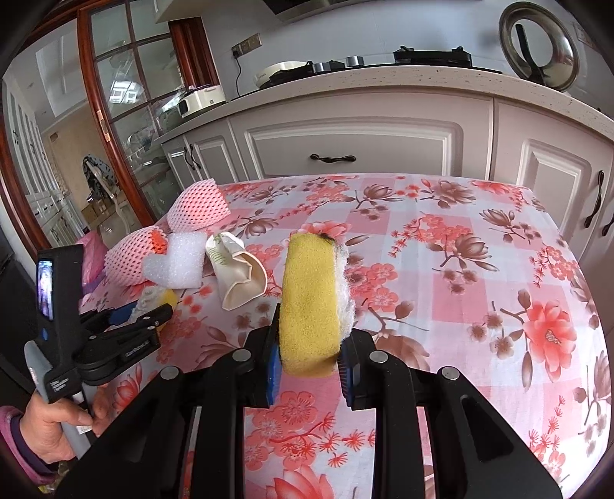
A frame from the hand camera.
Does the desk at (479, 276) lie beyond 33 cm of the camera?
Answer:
nope
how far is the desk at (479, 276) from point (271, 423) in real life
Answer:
about 22.9 cm
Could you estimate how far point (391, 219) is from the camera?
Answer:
about 29.4 cm
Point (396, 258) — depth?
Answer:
about 23.9 cm
